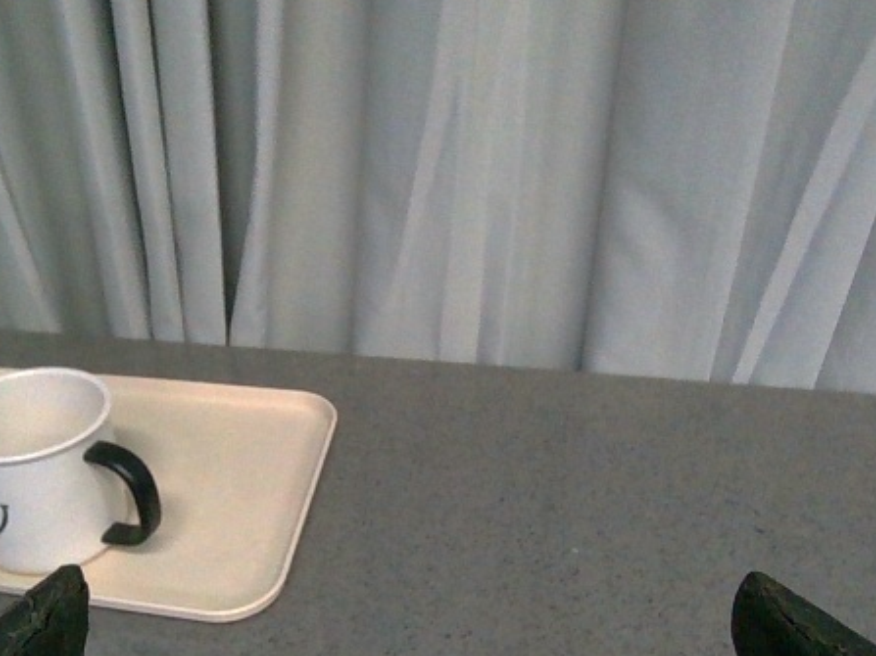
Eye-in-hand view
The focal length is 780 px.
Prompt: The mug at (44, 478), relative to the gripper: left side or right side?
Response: left

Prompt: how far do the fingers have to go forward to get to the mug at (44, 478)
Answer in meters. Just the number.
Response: 0.256

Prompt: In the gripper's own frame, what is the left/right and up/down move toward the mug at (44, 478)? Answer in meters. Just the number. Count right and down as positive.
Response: (-0.166, 0.159)

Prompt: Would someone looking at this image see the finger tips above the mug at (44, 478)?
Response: no

